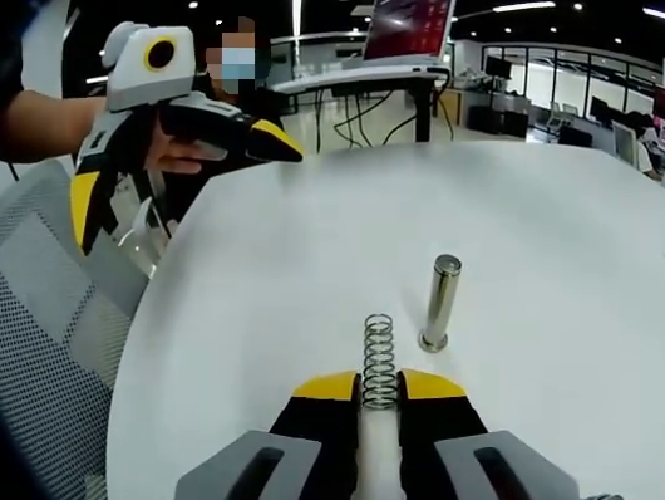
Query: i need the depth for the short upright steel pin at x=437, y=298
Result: 0.113 m
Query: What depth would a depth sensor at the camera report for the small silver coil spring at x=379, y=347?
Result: 0.139 m
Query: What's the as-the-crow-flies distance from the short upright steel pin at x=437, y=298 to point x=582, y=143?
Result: 4.785 m
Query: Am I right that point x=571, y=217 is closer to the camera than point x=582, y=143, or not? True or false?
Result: true
